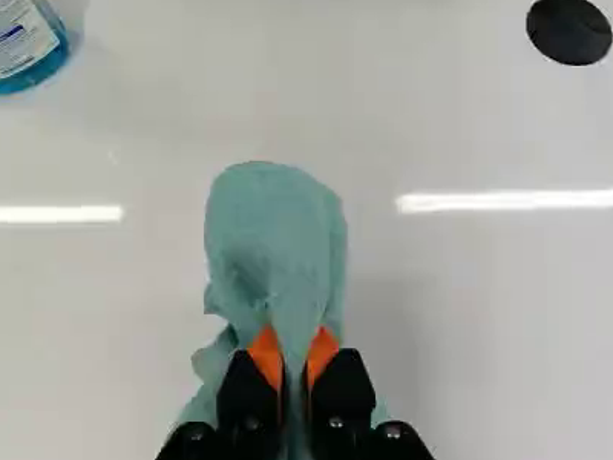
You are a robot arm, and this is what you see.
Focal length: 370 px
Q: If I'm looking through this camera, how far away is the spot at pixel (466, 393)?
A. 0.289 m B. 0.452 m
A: A. 0.289 m
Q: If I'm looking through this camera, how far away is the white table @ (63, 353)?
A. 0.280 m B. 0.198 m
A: A. 0.280 m
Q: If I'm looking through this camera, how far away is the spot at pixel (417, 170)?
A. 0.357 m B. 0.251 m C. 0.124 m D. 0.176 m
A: A. 0.357 m
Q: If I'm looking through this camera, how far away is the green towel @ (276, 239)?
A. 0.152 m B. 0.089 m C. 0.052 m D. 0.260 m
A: A. 0.152 m
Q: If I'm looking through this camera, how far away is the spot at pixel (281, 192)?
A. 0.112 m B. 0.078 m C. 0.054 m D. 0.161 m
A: D. 0.161 m
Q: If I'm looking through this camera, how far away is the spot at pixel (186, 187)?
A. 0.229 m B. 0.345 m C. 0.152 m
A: B. 0.345 m
